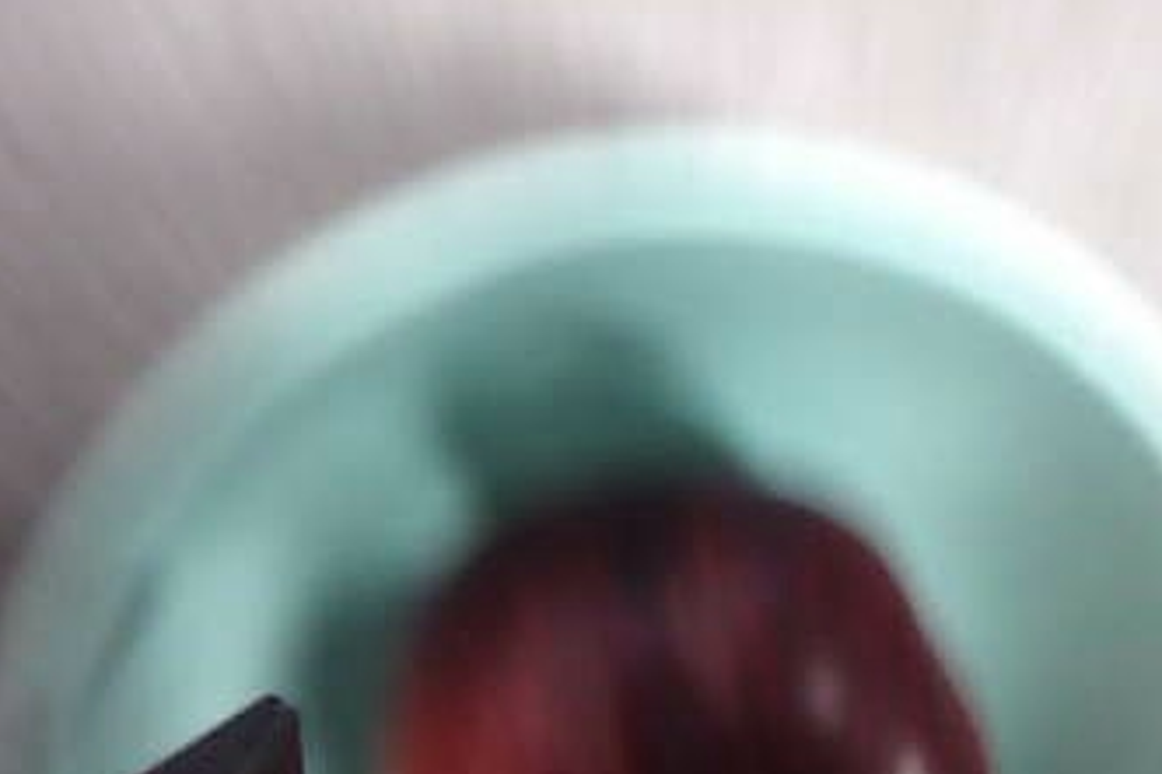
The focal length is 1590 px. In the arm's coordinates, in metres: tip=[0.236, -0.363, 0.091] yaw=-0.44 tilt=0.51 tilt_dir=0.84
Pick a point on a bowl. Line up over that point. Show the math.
Bowl: pixel (561, 313)
Where the gripper would land: (723, 708)
Error right in the image ≈ -0.013 m
Error up in the image ≈ 0.042 m
Image right, in the arm's axes = (cos(yaw), sin(yaw)) = (cos(-0.44), sin(-0.44)) = (0.905, -0.426)
Image up, in the arm's axes = (-sin(yaw), cos(yaw)) = (0.426, 0.905)
Move = error right · image right + error up · image up = -0.013 · (0.905, -0.426) + 0.042 · (0.426, 0.905) = (0.006, 0.044) m
Goal = tip + move = (0.236, -0.363) + (0.006, 0.044) = (0.242, -0.319) m
Distance to move = √(0.006² + 0.044²) = 0.044 m
Already lined up (within 0.02 m)? 0.044 ≥ 0.02, so no
